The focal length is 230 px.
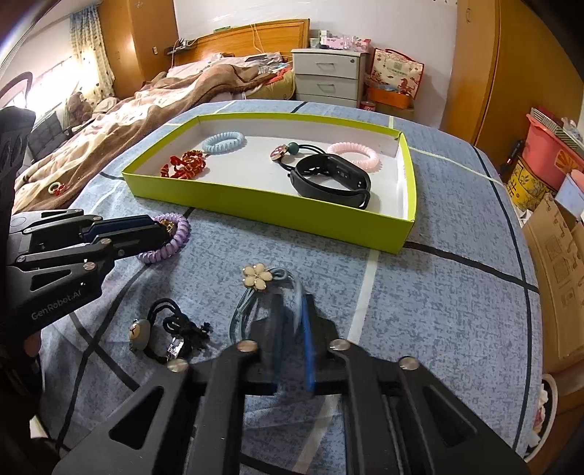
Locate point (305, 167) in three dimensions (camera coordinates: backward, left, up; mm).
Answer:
(-185, -13, 67)

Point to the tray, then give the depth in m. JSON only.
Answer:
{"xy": [263, 205], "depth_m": 0.150}

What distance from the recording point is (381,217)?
0.405 feet

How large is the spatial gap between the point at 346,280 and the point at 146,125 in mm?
743

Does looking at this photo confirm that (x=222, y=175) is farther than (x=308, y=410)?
Yes

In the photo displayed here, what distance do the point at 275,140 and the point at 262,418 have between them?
0.888 feet

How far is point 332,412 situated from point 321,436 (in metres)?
0.015

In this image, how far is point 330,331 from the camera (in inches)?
3.53

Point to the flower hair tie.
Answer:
(257, 277)

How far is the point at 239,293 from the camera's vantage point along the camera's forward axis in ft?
0.440

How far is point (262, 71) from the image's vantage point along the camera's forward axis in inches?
42.80

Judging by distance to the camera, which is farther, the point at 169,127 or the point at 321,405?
the point at 169,127

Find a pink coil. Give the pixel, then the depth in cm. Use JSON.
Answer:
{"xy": [352, 155], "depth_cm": 22.1}

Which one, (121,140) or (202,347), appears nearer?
(202,347)

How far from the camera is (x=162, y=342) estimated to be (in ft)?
0.369

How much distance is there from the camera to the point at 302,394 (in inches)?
3.76

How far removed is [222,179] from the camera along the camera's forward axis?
205 millimetres

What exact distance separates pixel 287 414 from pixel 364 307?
7.4 centimetres

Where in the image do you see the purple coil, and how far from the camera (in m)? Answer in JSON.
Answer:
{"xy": [179, 238], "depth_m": 0.158}

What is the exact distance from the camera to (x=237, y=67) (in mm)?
1013

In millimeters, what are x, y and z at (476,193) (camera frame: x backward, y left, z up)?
(-184, -211, 59)
